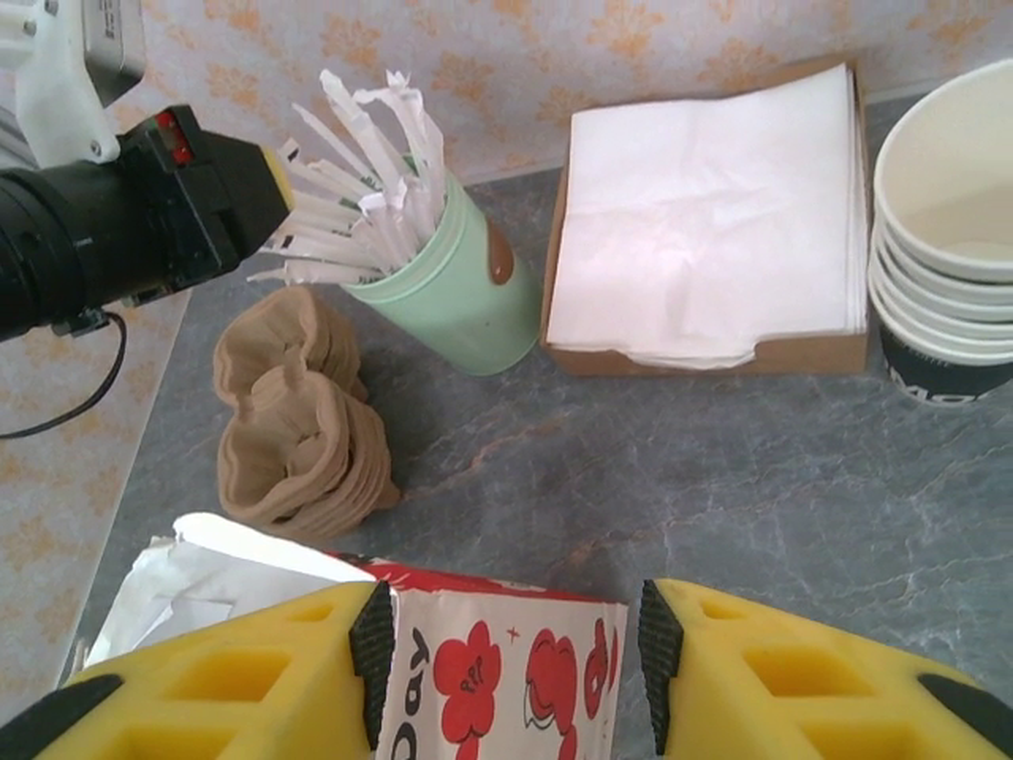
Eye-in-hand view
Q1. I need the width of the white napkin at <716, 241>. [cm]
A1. Around 20.2cm, I'd say.

